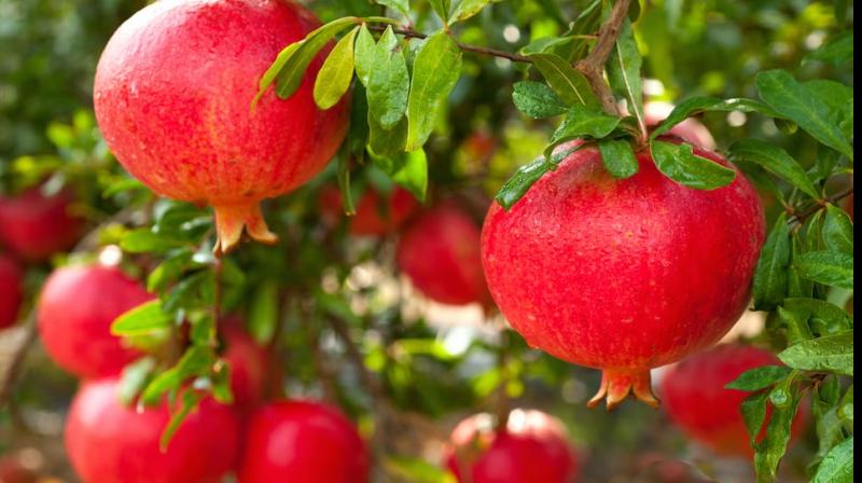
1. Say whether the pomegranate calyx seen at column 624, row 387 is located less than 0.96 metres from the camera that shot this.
Yes.
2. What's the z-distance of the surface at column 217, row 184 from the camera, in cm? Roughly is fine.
The depth is 55 centimetres.
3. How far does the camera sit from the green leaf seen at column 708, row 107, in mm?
The camera is 509 millimetres from the green leaf seen at column 708, row 107.
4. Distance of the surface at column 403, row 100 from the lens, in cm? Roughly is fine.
51 centimetres or so.
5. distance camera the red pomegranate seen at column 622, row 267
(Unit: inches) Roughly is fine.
Roughly 20 inches.
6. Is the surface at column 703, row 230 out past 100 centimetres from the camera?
No.
